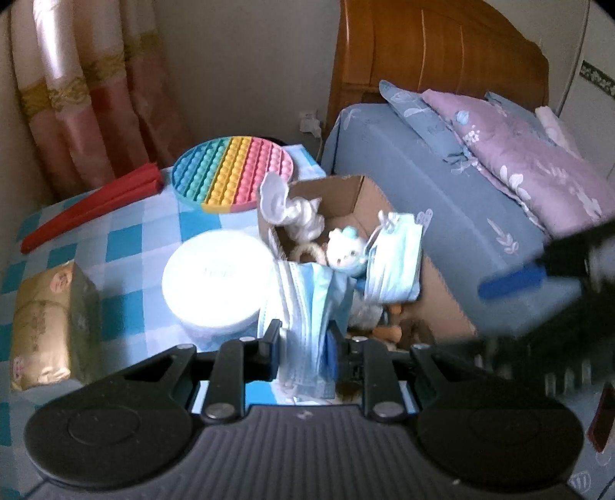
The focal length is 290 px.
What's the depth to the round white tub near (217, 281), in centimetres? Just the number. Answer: 20.5
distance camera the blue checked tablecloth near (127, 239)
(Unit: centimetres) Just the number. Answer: 31.6
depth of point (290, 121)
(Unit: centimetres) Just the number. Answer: 111.3
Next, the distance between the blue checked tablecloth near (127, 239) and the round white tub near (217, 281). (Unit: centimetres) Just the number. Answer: 20.1
